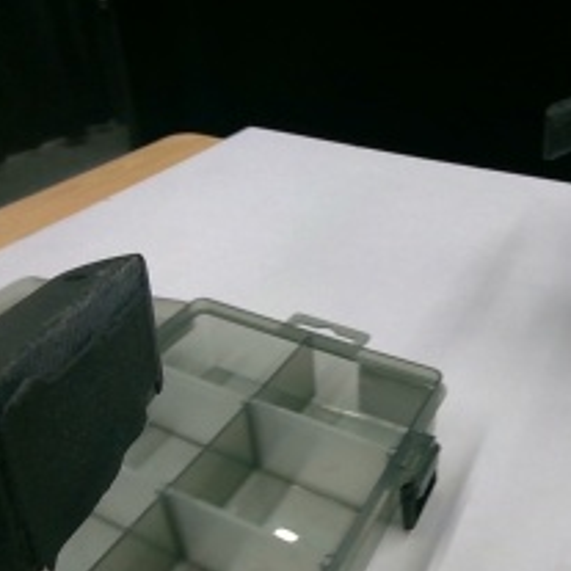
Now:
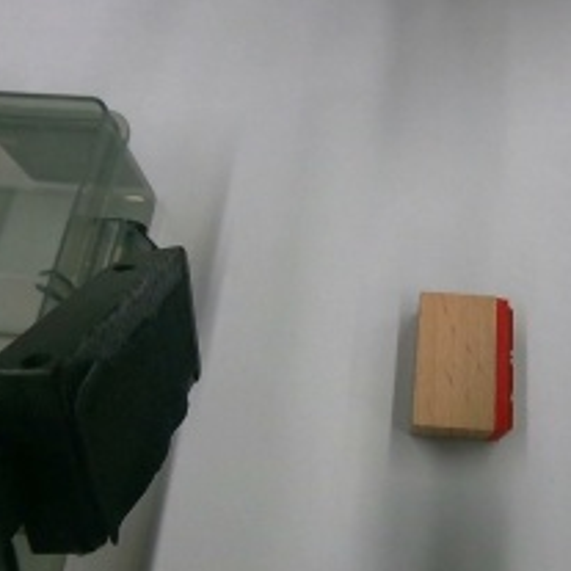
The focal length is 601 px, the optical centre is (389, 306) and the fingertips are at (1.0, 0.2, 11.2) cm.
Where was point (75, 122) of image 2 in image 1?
[417, 381]
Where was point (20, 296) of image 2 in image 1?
[362, 462]
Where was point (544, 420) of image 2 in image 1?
out of view
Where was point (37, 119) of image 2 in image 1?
[394, 374]
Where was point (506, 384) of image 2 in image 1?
out of view
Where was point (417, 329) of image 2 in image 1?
out of view
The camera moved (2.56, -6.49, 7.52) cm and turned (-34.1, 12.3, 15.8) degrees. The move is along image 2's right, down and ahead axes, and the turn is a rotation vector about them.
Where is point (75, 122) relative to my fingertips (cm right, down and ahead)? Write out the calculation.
In image 1: (417, 381)
Lens distortion: small
Corrected for the turn = (417, 381) rotated by (34.1, -12.3, -15.8) degrees = (247, 10)
Shift in x = 247 - 75 = 172 px
Pixels from centre = 247 - 389 = -142 px
Depth = (focal length * move right - pixels from centre * move ahead) / shift = (601 * 2.56 - (-142) * 7.52) / 172 = (1538.56 - (-1067.84)) / 172 = 2606.4 / 172 = 15.2 cm
Right of the camera = (x - centre x) * depth / focal length = (75 - 389) * 15.2 / 601 = -7.9 cm
Down from the camera = (y - centre y) * depth / focal length = (122 - 306) * 15.2 / 601 = -4.7 cm
From the fingertips = (right, down, depth) - fingertips = (-7.9, -4.7, 15.2) - (1.0, 0.2, 11.2) = (-8.9, -4.9, 4.0) cm
Is that point where the fingertips would close? no
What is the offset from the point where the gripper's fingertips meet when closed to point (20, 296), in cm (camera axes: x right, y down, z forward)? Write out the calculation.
In image 1: (362, 462)
Lens distortion: small
Corrected for the turn = (362, 462) rotated by (34.1, -12.3, -15.8) degrees = (219, 116)
Shift in x = 219 - 20 = 199 px
Pixels from centre = 219 - 389 = -170 px
Depth = (focal length * move right - pixels from centre * move ahead) / shift = (601 * 2.56 - (-170) * 7.52) / 199 = (1538.56 - (-1278.4)) / 199 = 2816.96 / 199 = 14.2 cm
Right of the camera = (x - centre x) * depth / focal length = (20 - 389) * 14.2 / 601 = -8.7 cm
Down from the camera = (y - centre y) * depth / focal length = (296 - 306) * 14.2 / 601 = -0.2 cm
From the fingertips = (right, down, depth) - fingertips = (-8.7, -0.2, 14.2) - (1.0, 0.2, 11.2) = (-9.7, -0.4, 3.0) cm
Is that point where the fingertips would close? no
